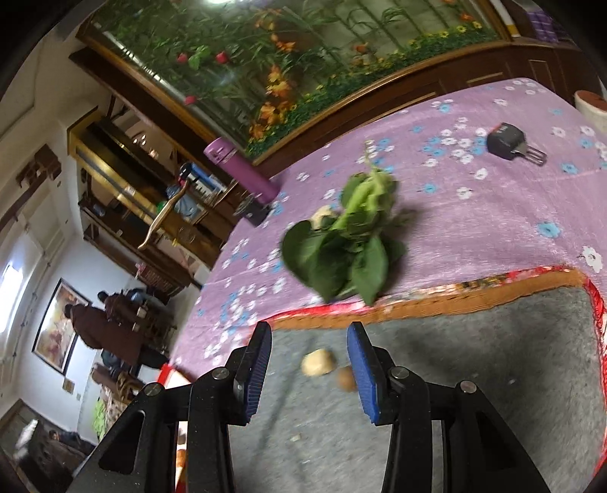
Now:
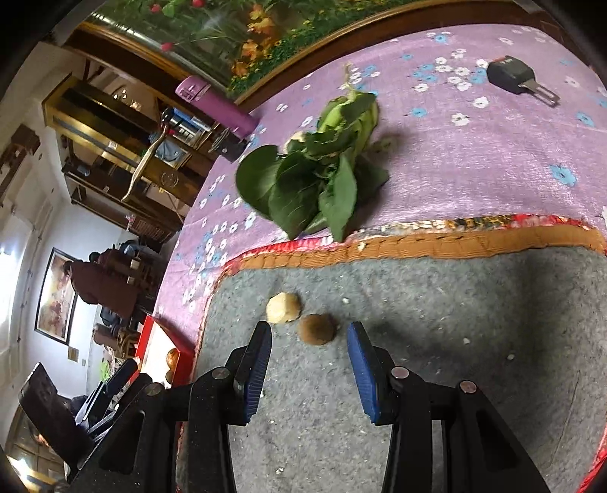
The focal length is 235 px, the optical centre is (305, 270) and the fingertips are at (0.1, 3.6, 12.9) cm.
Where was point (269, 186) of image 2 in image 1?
[306, 257]
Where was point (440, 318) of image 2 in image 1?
[453, 360]
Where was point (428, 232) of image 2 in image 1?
[441, 295]
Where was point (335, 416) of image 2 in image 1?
[368, 449]
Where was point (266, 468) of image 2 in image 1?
out of view
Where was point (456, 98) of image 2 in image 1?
[461, 172]
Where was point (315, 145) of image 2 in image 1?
[353, 227]
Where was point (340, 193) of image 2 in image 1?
[370, 266]
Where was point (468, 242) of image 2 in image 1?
[473, 299]
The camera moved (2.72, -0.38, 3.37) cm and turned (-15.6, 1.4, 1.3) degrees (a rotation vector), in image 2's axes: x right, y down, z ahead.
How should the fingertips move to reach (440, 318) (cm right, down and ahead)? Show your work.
Same point in image 1: (453, 360)
Lens distortion: too large to triangulate
Depth ≈ 11.7 cm
Right of the camera ≈ 7.8 cm
Down from the camera ≈ 2.8 cm
Offset = (right, down, depth) - fingertips = (7.8, 2.8, 11.7) - (0.1, 3.6, 12.9) = (7.7, -0.8, -1.2) cm
Would closing now pinch that exact spot? no
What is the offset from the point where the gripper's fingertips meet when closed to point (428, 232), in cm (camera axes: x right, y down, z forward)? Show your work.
Same point in image 1: (441, 295)
Lens distortion: too large to triangulate
Depth ≈ 13.3 cm
Right of the camera ≈ 7.8 cm
Down from the camera ≈ -2.4 cm
Offset = (right, down, depth) - fingertips = (7.8, -2.4, 13.3) - (0.1, 3.6, 12.9) = (7.7, -6.0, 0.4) cm
Would closing now pinch that exact spot? no
